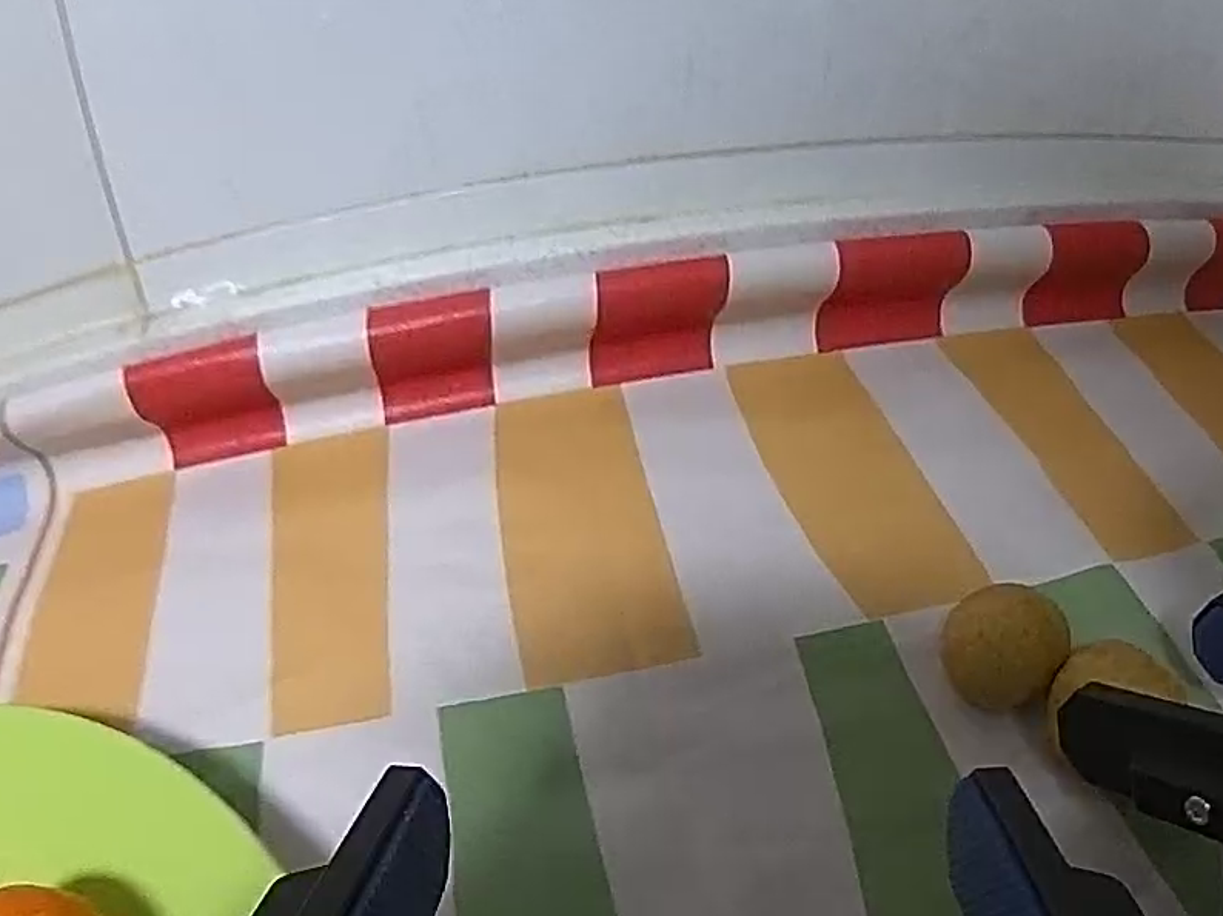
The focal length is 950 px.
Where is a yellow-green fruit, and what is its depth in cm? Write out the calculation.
Pixel: (1005, 636)
Edges: (978, 592), (1031, 698)
Span in the image = sqrt((1031 - 978)^2 + (698 - 592)^2) = 119 px
Real span ≈ 2.4 cm
Distance from the camera = focal length * real span / span in the image = 950 * 2.4 / 119 = 19.2 cm
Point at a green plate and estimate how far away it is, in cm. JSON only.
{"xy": [3, 796], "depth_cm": 15.4}
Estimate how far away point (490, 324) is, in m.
0.251
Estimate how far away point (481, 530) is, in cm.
23.5
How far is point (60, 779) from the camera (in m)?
0.156
